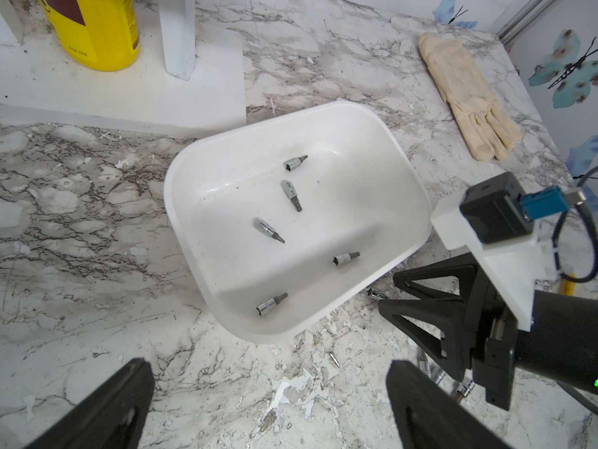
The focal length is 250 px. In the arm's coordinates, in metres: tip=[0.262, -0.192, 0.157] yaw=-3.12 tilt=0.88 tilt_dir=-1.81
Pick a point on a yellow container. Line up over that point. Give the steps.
Yellow container: at (94, 25)
Going straight down, the gripper lands at: (221, 350)
Offset right in the image ≈ -0.131 m
Offset up in the image ≈ 0.240 m
Image right, in the arm's axes = (cos(yaw), sin(yaw)) = (cos(-3.12), sin(-3.12)) = (-1.000, -0.022)
Image up, in the arm's axes = (-sin(yaw), cos(yaw)) = (0.022, -1.000)
Move = offset right · image right + offset up · image up = -0.131 · (-1.000, -0.022) + 0.240 · (0.022, -1.000) = (0.136, -0.237) m
New position = tip + move = (0.262, -0.192) + (0.136, -0.237) = (0.398, -0.429) m
Length of the move = √(0.136² + (-0.237)²) = 0.273 m
Lined up already (within 0.02 m)? 0.273 ≥ 0.02, so no
